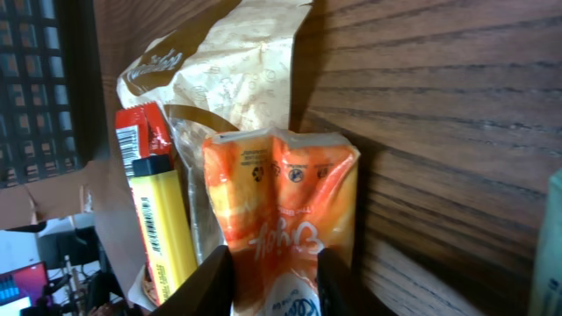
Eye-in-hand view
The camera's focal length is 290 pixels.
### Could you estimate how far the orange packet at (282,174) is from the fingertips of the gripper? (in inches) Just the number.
1.2

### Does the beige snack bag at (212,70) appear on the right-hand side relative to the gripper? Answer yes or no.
no

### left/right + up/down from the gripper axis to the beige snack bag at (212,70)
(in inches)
left: 1.0, up: 2.2

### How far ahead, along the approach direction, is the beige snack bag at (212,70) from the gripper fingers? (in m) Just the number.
0.038

